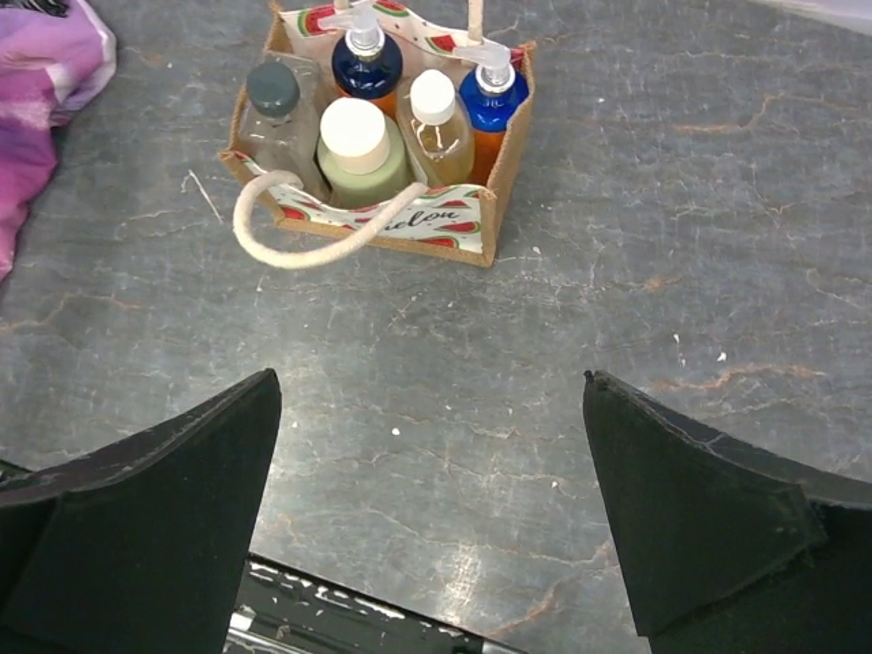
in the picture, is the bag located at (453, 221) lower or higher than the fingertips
Higher.
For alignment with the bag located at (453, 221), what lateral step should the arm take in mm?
18 right
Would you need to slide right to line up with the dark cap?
Nope.
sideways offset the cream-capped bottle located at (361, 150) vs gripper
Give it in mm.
50 left
